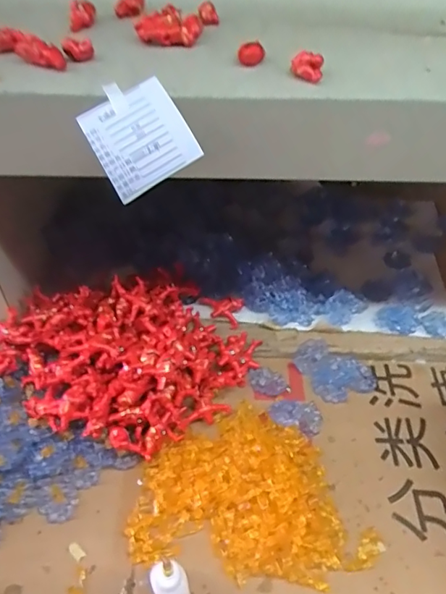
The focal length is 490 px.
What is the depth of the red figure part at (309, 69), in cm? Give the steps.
Edge pixels: (307, 50), (307, 82)
Physical size ≈ 2.0 cm
Apparent size = 82 - 50 = 32 px
Distance = focal length × physical size / apparent size = 490 × 2.0 / 32 = 30.6 cm
